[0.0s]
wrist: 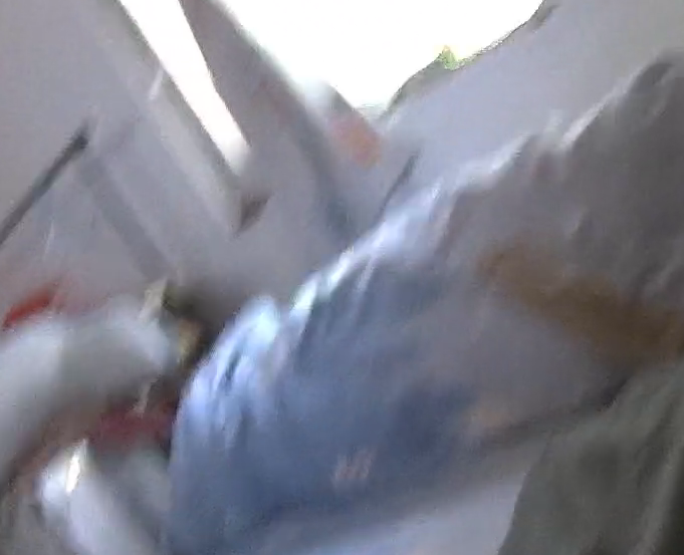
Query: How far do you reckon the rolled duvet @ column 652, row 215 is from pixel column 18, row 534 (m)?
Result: That's roughly 1.33 metres.
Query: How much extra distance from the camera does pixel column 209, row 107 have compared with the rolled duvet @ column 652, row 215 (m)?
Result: About 1.03 metres.
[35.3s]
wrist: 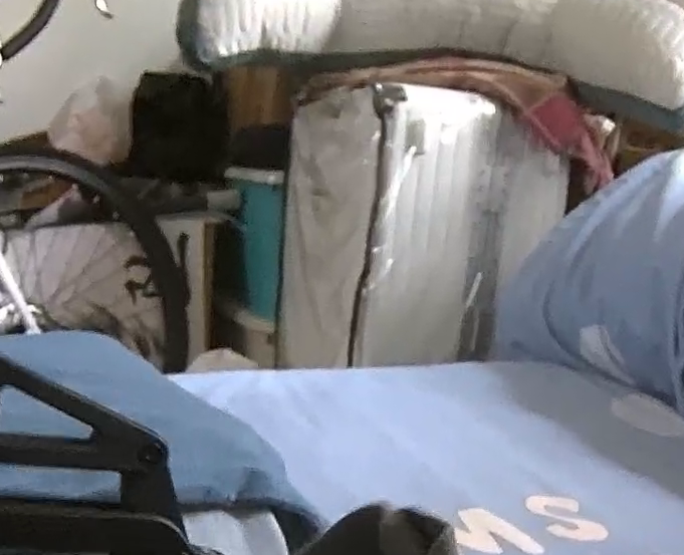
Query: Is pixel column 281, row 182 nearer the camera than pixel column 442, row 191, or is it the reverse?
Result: pixel column 442, row 191
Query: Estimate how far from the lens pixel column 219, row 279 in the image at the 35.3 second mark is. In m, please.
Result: Its depth is about 1.52 metres.
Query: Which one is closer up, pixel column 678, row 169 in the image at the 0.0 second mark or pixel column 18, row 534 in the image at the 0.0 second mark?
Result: That's pixel column 678, row 169 in the image at the 0.0 second mark.
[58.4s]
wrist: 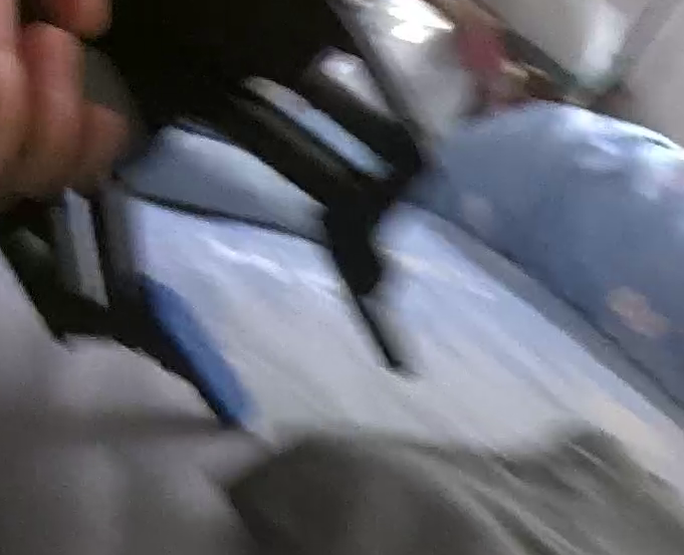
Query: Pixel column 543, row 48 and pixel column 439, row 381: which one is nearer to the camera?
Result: Pixel column 439, row 381 is the nearer one.
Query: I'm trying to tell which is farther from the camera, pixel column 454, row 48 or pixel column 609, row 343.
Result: Pixel column 454, row 48, I'd say.
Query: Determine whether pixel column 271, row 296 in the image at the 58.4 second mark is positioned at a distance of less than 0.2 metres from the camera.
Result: No
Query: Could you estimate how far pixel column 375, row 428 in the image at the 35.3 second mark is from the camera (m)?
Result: That's 0.56 metres.
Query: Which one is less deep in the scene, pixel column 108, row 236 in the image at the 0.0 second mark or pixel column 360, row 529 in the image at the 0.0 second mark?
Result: Pixel column 360, row 529 in the image at the 0.0 second mark is in front.
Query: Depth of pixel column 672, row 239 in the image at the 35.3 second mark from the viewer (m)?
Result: That's 0.63 metres.
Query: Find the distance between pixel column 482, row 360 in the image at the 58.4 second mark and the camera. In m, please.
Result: 0.51 metres.
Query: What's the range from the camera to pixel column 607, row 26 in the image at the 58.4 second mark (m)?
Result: Its depth is about 1.25 metres.
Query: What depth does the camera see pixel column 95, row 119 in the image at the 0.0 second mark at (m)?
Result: Close to 1.94 metres.
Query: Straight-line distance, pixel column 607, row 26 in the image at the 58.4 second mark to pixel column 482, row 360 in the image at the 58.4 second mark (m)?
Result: Around 0.97 metres.
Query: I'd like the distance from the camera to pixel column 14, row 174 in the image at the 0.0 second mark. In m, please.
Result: 2.12 metres or so.
